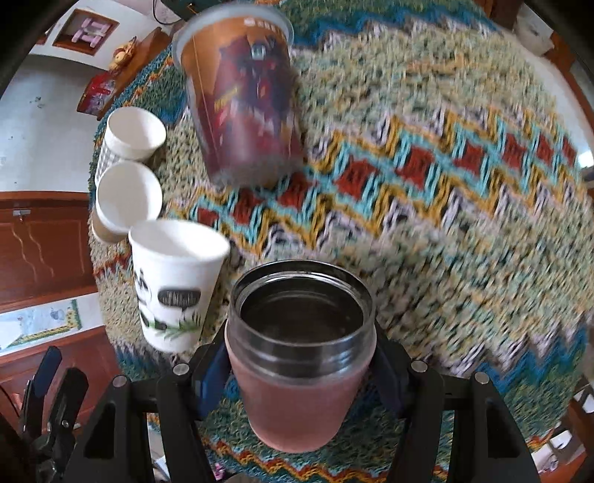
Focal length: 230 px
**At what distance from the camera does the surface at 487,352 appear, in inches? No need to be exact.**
It's about 4 inches away.

